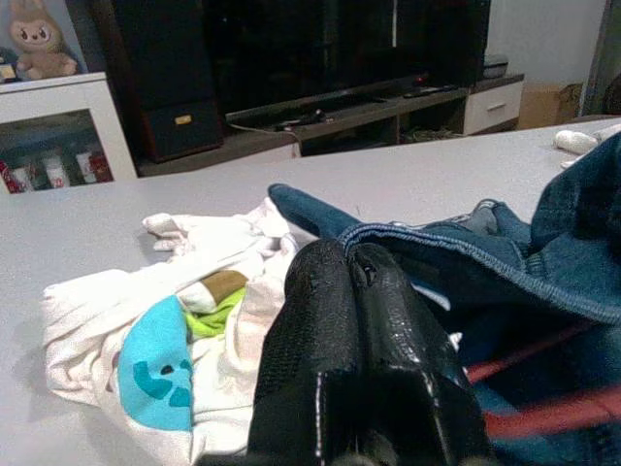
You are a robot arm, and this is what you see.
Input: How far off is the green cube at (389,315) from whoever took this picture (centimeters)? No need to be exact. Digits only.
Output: can't see any green cube
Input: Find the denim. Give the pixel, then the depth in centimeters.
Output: (465,262), 10 cm
